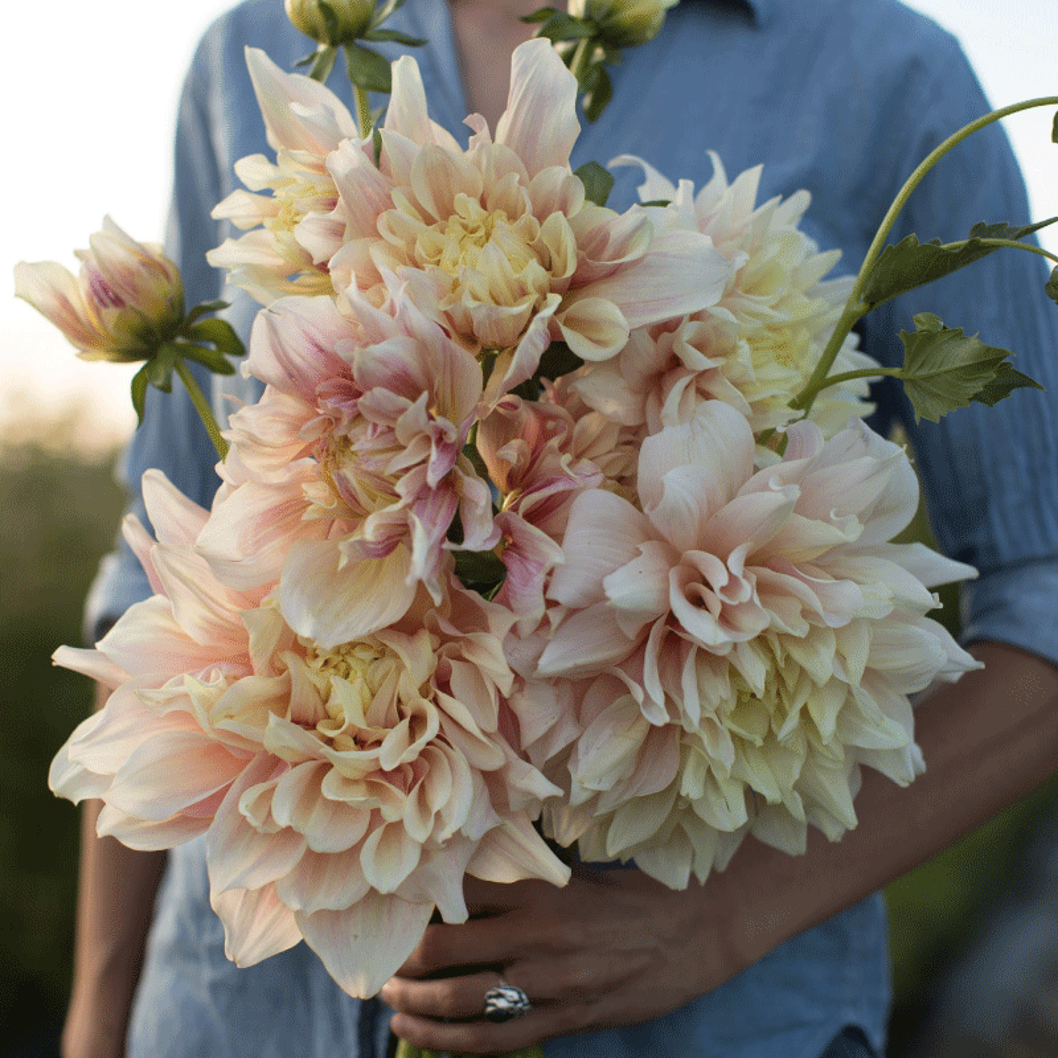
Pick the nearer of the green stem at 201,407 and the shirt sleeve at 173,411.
green stem
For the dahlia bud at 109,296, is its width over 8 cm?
nope
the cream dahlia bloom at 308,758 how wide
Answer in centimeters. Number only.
18.7
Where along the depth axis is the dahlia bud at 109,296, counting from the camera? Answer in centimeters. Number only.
57.1
